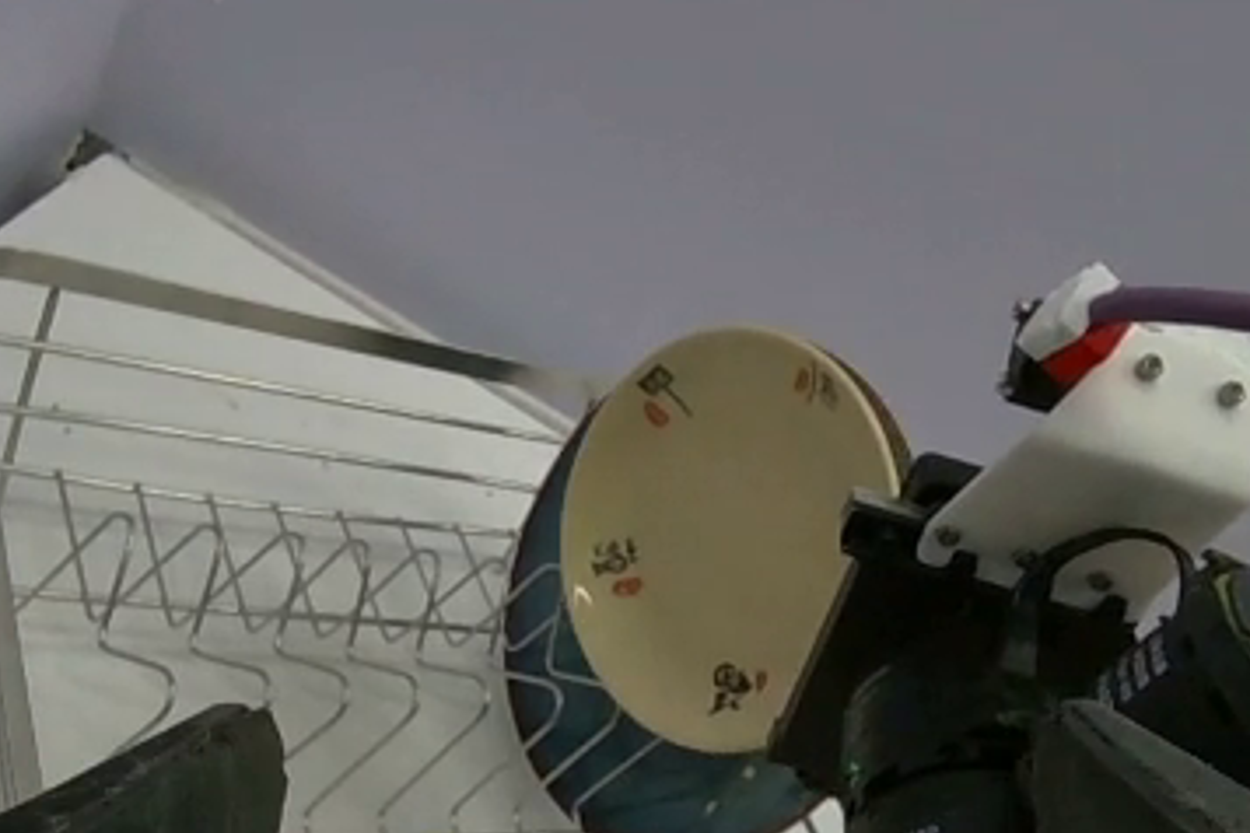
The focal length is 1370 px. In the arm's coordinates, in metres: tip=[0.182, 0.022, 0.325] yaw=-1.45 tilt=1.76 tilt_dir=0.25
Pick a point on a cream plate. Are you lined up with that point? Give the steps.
Cream plate: pixel (719, 530)
Going straight down, the gripper lands: below the image
Gap right in the image ≈ 0.115 m
Gap up in the image ≈ 0.307 m
Image right, in the arm's axes = (cos(yaw), sin(yaw)) = (cos(-1.45), sin(-1.45)) = (0.121, -0.993)
Image up, in the arm's axes = (-sin(yaw), cos(yaw)) = (0.993, 0.121)
Move = gap right * image right + gap up * image up = 0.115 * (0.121, -0.993) + 0.307 * (0.993, 0.121) = (0.319, -0.077) m
Target = tip + move = (0.182, 0.022) + (0.319, -0.077) = (0.501, -0.055) m
Length of the move = sqrt(0.319^2 + (-0.077)^2) = 0.328 m
Lined up (within 0.02 m)? 0.328 >= 0.02, so no
